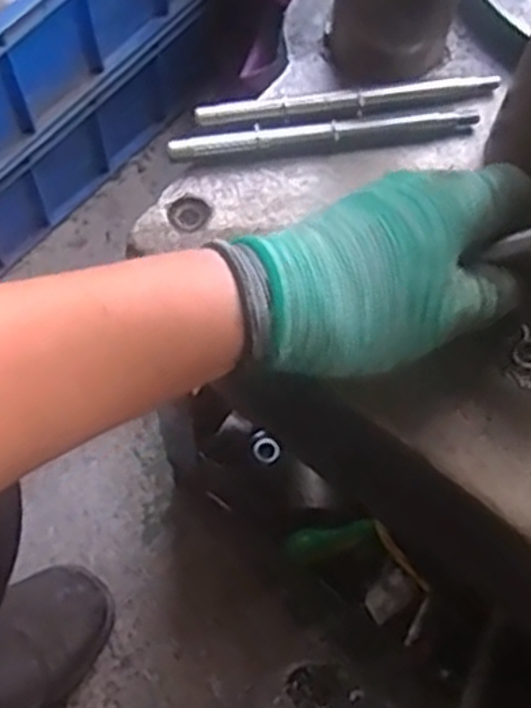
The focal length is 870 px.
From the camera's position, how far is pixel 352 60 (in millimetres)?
484

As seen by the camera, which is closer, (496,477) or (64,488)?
(496,477)

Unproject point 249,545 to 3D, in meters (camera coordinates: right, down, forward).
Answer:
(-0.016, 0.181, 0.815)

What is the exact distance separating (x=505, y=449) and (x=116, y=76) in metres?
0.615

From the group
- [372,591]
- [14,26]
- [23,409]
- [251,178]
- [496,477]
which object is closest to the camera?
[23,409]

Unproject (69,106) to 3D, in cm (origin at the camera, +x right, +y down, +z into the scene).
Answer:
(-18.8, -23.7, 83.5)

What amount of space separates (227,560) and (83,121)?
454 mm

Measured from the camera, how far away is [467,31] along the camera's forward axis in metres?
0.496

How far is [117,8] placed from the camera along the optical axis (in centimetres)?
80.9

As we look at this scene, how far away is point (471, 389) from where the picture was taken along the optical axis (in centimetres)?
41.3

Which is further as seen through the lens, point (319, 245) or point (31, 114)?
point (31, 114)

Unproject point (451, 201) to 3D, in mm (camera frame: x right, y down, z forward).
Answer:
(73, -60, 348)

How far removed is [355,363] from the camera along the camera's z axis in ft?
1.128

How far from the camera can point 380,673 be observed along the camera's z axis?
0.774 meters

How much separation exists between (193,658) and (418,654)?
202mm

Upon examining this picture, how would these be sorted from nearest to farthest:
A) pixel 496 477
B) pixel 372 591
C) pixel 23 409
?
1. pixel 23 409
2. pixel 496 477
3. pixel 372 591

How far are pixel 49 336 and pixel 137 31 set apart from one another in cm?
61.8

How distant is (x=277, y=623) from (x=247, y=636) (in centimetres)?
3.0

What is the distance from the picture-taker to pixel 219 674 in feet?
2.548

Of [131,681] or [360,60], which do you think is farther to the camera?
[131,681]

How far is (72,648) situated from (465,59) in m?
0.566

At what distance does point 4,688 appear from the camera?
0.703 m

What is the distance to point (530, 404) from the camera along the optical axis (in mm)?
413
